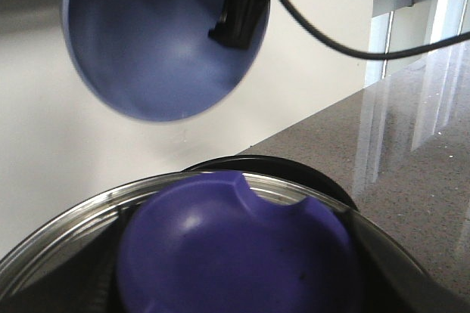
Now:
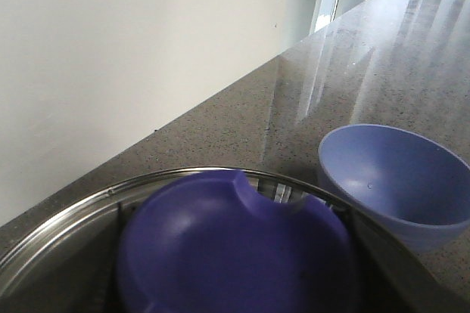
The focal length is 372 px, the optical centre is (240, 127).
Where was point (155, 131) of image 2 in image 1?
[250, 146]
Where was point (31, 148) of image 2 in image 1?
[172, 150]
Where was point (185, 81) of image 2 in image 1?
[273, 110]
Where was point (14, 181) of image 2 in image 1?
[162, 170]
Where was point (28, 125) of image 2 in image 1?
[171, 136]
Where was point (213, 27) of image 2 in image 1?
[294, 70]
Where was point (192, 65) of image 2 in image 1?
[278, 98]
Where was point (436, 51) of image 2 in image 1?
out of view
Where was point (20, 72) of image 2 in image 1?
hidden
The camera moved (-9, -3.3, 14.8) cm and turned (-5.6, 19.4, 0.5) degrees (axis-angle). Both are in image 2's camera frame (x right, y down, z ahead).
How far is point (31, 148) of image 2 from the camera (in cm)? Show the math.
In image 1: (172, 150)
Lens distortion: small
Without the rotation = (172, 150) rotated by (5.6, -19.4, -0.5) degrees = (28, 115)
Disparity in y = 115 − 148 = -33 px
Pixels from centre = 115 − 127 = -12 px
Depth = (focal length × move down − pixels from centre × move ahead) / disparity = (372 × (-3.3) − (-12) × 14.8) / (-33) = (-1227.6 − (-177.6)) / (-33) = -1050 / (-33) = 31.8 cm
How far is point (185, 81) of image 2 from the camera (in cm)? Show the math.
In image 1: (273, 110)
Lens distortion: small
Without the rotation = (273, 110) rotated by (5.6, -19.4, -0.5) degrees = (144, 72)
Disparity in x = 144 − 185 = -41 px
Pixels from centre = 144 − 240 = -96 px
Depth = (focal length × move right − pixels from centre × move ahead) / disparity = (372 × (-9) − (-96) × 14.8) / (-41) = (-3348 − (-1420.8)) / (-41) = -1927.2 / (-41) = 47.0 cm
